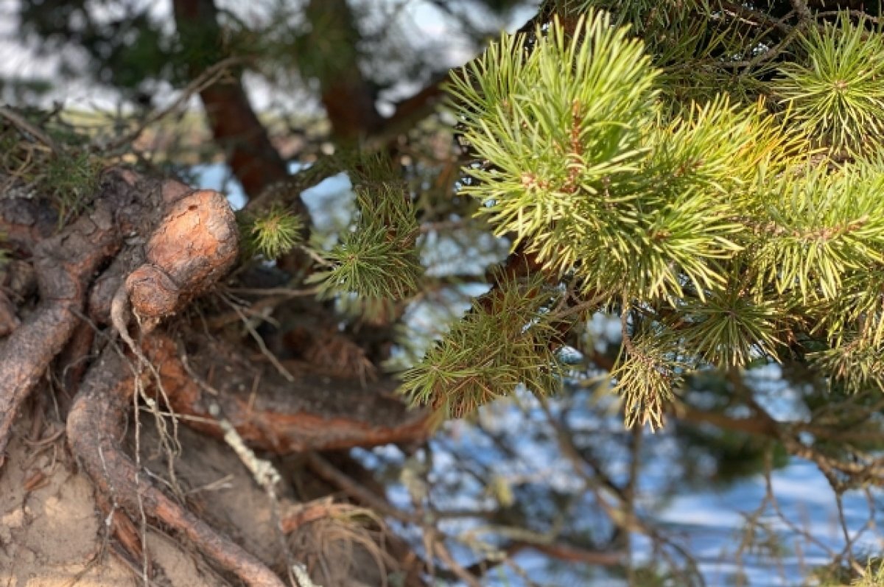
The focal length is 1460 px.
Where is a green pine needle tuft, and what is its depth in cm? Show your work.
Location: (490, 353)
Edges: (412, 403), (553, 300)
Size in the image = sqrt((553 - 412)**2 + (403 - 300)**2) = 175 px
True size ~ 15.1 cm
Depth = focal length * true size / size in the image = 1460 * 15.1 / 175 = 126.0 cm
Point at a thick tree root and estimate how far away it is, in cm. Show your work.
Location: (278, 401)
Edges: (147, 356), (423, 436)
Size in the image = sqrt((423 - 147)**2 + (436 - 356)**2) = 287 px
True size ~ 32.8 cm
Depth = focal length * true size / size in the image = 1460 * 32.8 / 287 = 166.9 cm
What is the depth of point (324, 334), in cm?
176.8
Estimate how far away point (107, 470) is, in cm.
140.5
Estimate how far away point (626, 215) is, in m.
1.097
